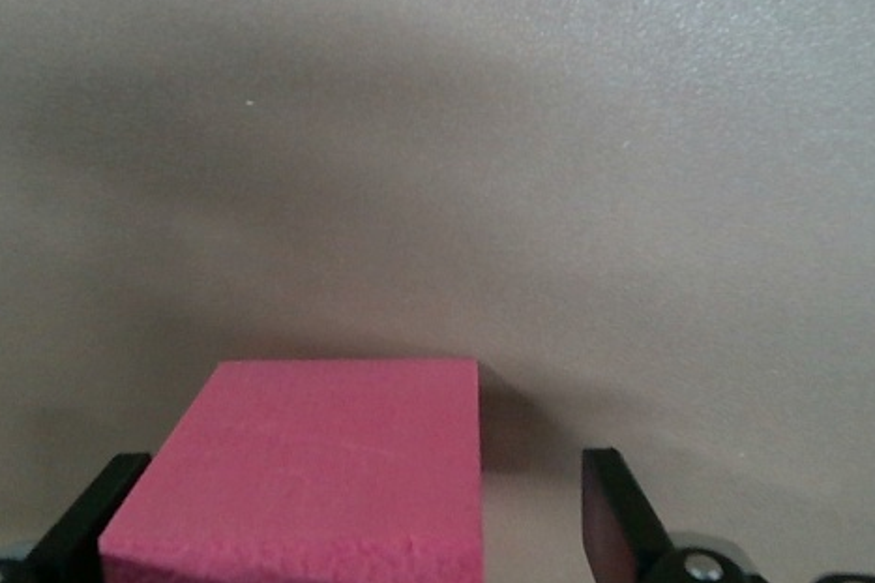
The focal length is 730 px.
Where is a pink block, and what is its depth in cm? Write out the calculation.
Pixel: (304, 514)
Edge pixels: (124, 503), (480, 503)
Size in the image = 480 - 124 = 356 px
True size: about 5.6 cm
Depth = focal length * true size / size in the image = 730 * 5.6 / 356 = 11.5 cm
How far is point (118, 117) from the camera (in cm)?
15.2
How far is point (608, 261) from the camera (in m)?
0.15
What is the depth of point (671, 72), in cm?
14.3
